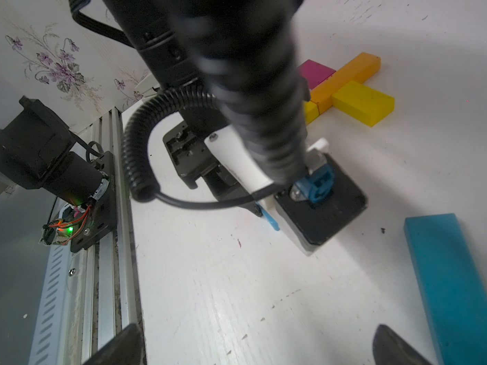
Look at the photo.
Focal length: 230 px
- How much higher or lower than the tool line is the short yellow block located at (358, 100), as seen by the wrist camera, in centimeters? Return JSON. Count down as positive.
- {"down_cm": -7.0}
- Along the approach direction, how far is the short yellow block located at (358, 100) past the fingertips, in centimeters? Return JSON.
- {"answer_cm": 20.7}
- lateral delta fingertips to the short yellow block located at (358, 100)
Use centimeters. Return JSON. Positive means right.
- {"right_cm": 11.3}
